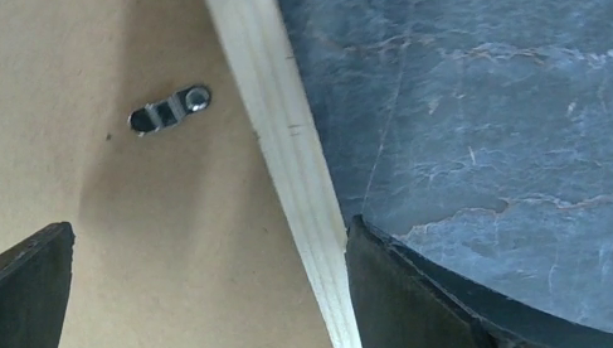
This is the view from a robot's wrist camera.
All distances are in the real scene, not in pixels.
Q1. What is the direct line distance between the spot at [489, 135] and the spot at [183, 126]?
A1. Approx. 8.9cm

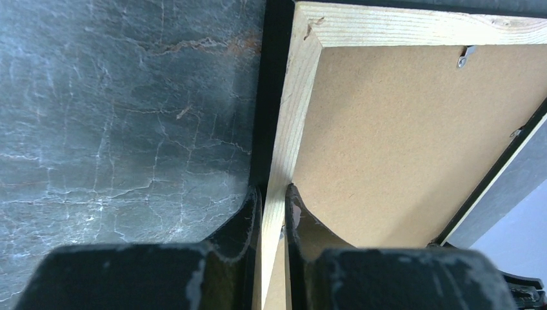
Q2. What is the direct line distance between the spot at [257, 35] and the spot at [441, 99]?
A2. Approx. 14.9cm

